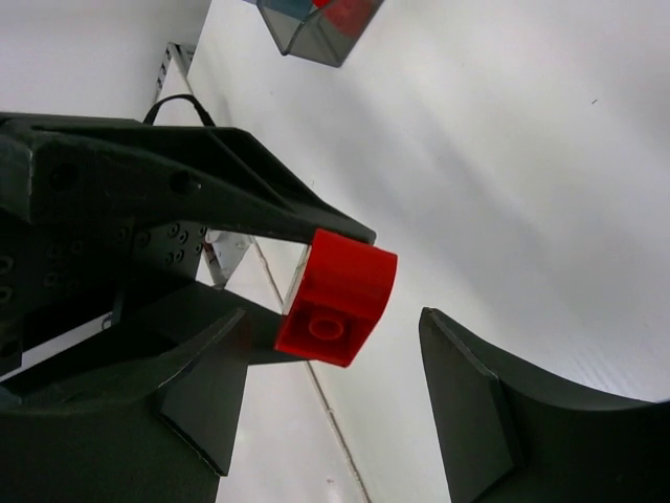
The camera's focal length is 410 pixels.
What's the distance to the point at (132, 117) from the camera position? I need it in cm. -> It's 81.2 centimeters away.
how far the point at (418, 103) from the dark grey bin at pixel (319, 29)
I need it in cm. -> I get 10.7 centimeters.
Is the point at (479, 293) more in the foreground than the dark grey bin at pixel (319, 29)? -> Yep.
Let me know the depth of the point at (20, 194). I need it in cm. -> Maybe 9.9 centimeters.
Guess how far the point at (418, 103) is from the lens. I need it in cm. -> Looks like 33.1 centimeters.
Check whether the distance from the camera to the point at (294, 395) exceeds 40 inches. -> Nope.
